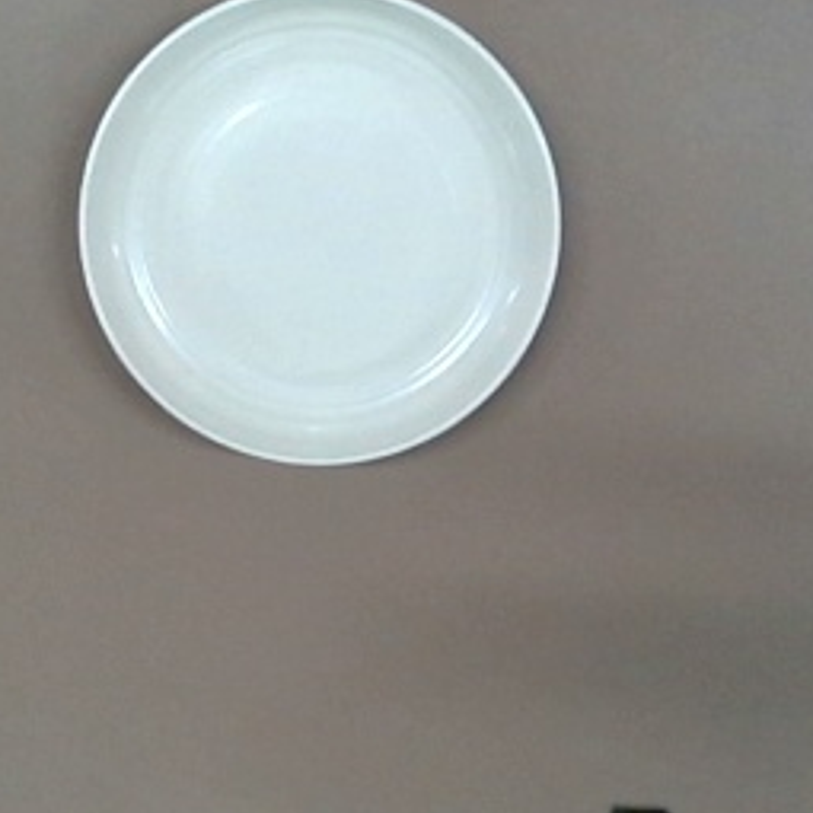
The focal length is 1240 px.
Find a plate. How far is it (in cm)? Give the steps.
Location: (317, 189)
Edges: (81, 224), (559, 224)
Apparent size = 559 − 81 = 478 px
True size ≈ 19.8 cm
Distance from the camera = focal length × true size / apparent size = 1240 × 19.8 / 478 = 51.4 cm
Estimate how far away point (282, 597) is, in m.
0.57
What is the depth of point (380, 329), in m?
0.54
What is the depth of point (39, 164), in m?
0.53
